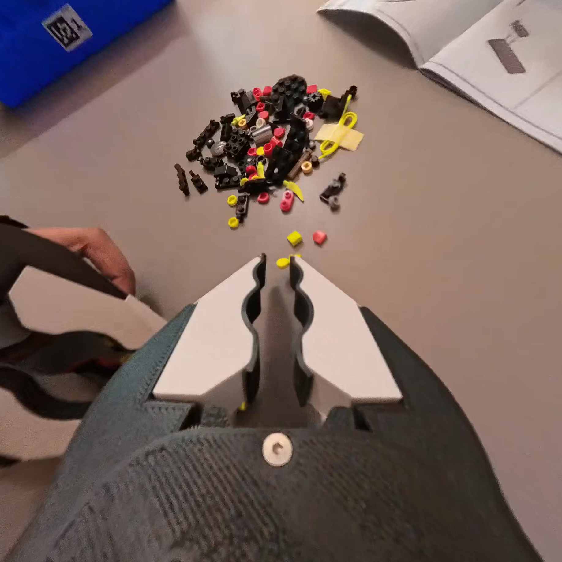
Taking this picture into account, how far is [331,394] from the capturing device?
67mm

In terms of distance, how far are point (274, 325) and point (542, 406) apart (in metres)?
0.14

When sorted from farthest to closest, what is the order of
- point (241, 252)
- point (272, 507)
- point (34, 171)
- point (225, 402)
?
point (34, 171), point (241, 252), point (225, 402), point (272, 507)

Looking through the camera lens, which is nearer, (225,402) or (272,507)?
(272,507)

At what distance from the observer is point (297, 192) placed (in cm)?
17.9

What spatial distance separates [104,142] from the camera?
260 mm

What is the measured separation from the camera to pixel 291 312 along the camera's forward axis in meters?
0.16

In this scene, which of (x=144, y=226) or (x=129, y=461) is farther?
(x=144, y=226)

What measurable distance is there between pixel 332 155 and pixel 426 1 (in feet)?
0.42

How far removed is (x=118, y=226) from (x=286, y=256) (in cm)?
16.0

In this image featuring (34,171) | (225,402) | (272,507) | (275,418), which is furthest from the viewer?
(34,171)

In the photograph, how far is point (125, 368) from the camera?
0.07 meters

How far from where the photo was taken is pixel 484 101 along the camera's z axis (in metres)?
0.16

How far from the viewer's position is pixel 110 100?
278mm

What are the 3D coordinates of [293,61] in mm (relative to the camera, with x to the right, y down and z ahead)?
(11, -198, 222)

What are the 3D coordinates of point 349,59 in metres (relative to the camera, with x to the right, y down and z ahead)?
(0.057, -0.184, 0.205)

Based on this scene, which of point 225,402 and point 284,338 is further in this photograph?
point 284,338

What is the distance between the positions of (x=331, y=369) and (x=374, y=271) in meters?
0.10

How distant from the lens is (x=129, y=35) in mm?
309

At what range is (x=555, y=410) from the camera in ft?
0.38

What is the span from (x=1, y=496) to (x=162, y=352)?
23.0cm

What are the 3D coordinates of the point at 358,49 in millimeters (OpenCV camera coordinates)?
(65, -193, 206)

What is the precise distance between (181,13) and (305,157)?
11.33 inches
